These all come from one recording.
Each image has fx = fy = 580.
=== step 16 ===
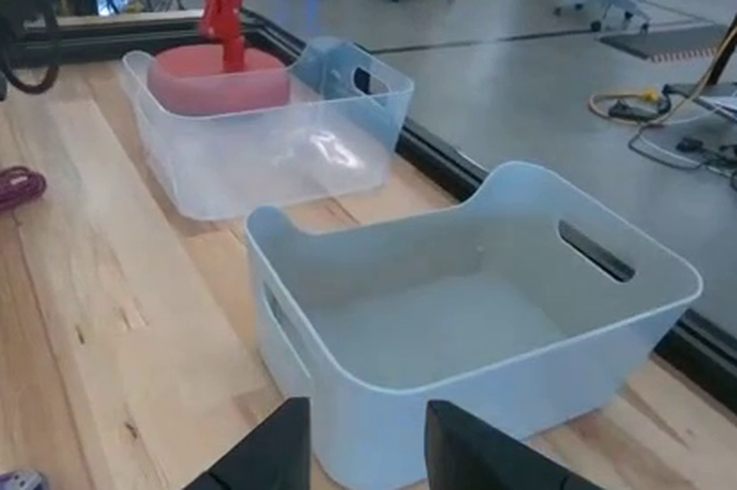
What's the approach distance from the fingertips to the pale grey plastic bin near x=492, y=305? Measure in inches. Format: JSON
{"value_in": 10.2}
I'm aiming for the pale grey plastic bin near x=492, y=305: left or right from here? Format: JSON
{"value": "right"}
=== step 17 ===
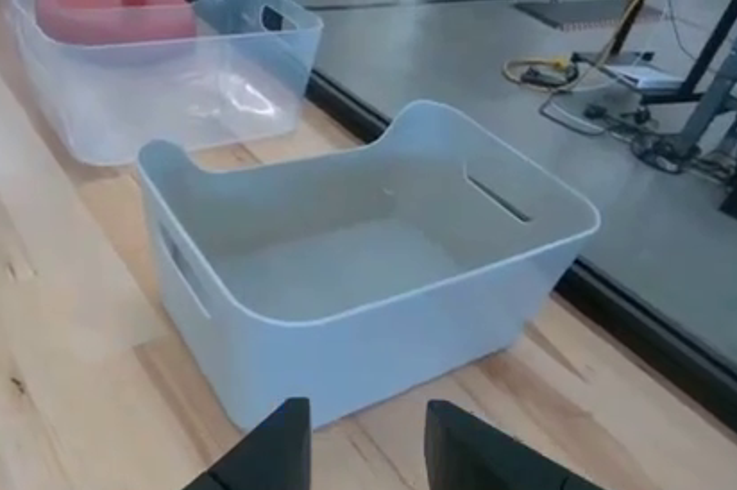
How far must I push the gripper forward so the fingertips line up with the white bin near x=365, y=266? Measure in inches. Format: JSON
{"value_in": 9.7}
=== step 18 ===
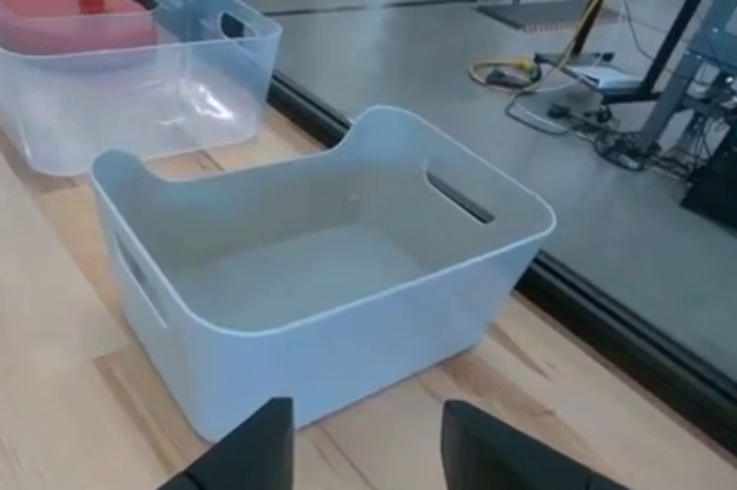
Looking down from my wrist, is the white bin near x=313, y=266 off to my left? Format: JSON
{"value": true}
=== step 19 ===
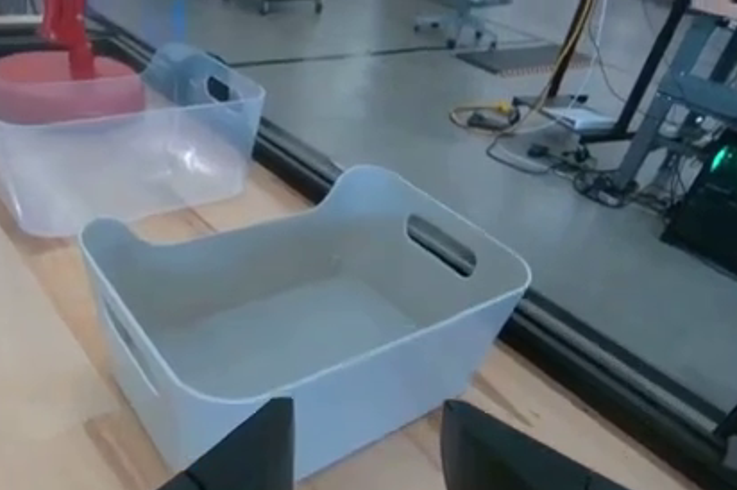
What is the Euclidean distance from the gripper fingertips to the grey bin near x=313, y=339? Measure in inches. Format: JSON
{"value_in": 9.6}
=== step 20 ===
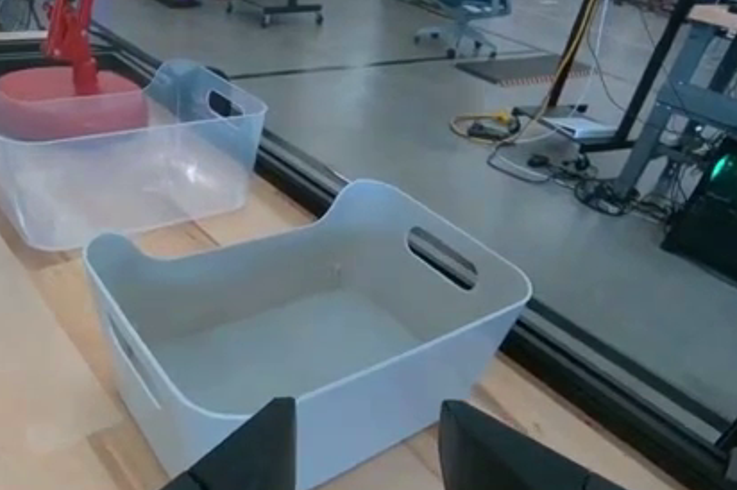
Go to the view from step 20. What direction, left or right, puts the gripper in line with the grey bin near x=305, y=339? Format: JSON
{"value": "left"}
